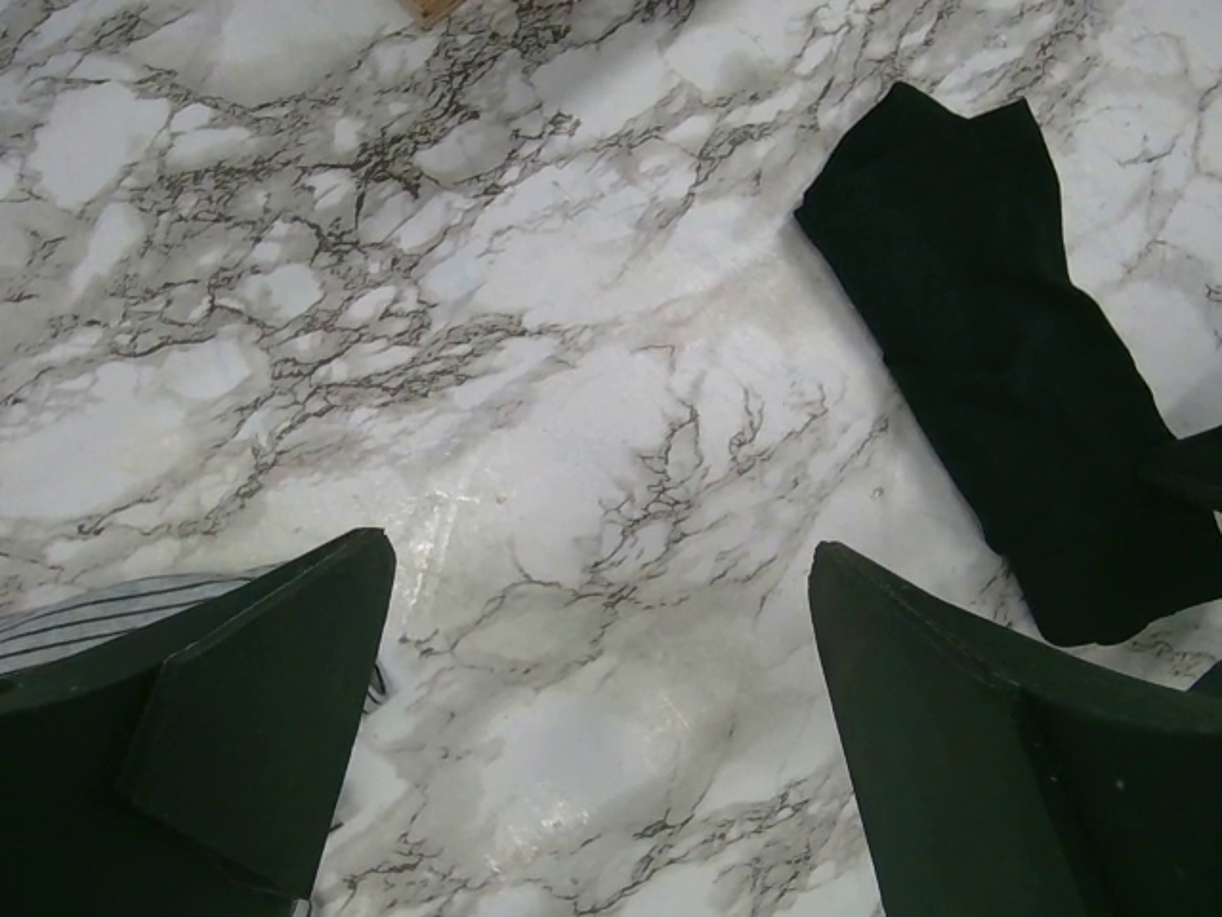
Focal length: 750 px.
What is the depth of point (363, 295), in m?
0.300
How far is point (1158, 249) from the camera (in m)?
0.334
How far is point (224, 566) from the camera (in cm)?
28.7
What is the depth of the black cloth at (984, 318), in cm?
30.0
